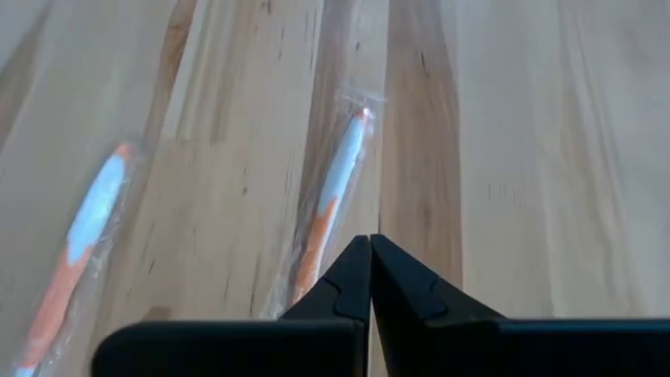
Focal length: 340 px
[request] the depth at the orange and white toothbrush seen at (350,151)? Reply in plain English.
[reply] Close to 19.1 cm.
